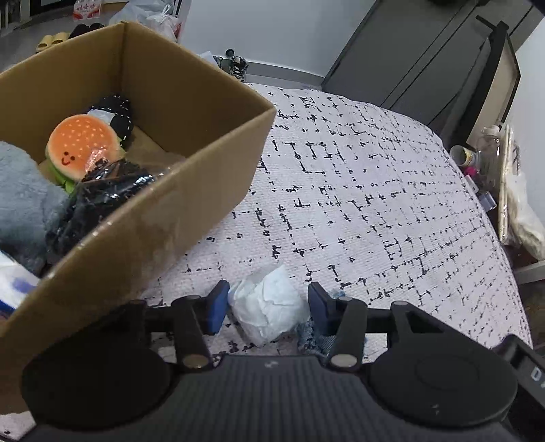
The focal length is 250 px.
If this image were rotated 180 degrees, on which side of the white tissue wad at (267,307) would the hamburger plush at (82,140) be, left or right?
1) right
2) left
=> 1) right
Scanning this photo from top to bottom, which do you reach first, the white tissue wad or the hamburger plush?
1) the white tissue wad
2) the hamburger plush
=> 2) the hamburger plush
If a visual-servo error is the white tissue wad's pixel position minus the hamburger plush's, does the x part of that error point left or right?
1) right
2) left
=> 1) right
